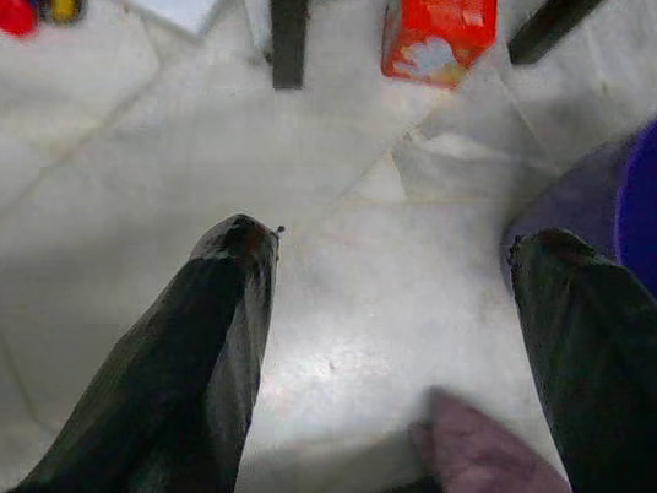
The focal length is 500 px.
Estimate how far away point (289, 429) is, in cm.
60.7
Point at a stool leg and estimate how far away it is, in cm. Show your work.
Position in the image: (289, 5)
Edges: (270, 10), (308, 10)
Size in the image = 308 − 270 = 38 px
Real size ≈ 3.6 cm
Depth = focal length × real size / size in the image = 500 × 3.6 / 38 = 47.4 cm
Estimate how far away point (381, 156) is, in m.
0.67
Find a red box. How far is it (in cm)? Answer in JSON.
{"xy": [440, 15], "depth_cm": 57.7}
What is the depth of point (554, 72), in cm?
72.7
